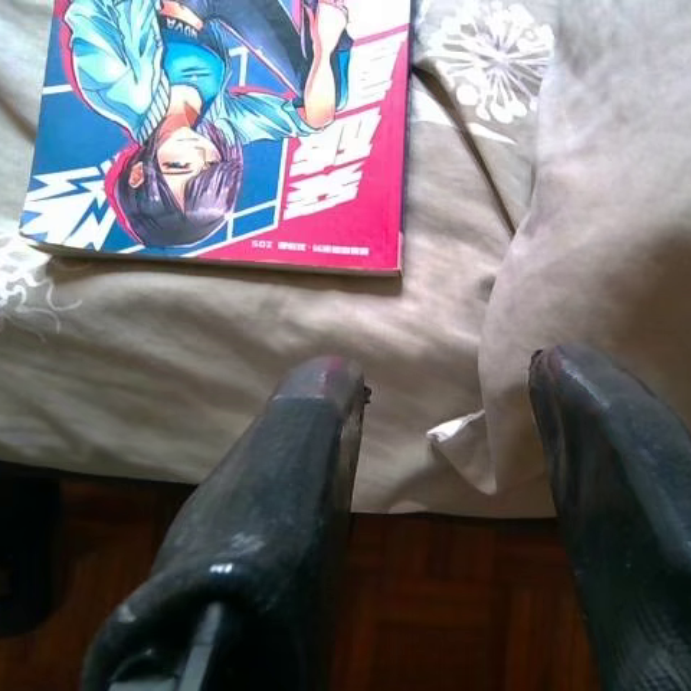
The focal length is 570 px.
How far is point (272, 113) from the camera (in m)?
0.243
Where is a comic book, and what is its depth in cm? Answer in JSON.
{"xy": [225, 130], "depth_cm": 24.1}
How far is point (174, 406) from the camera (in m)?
0.253
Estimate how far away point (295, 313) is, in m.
0.238
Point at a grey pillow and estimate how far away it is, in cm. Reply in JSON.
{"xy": [687, 215], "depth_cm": 15.7}
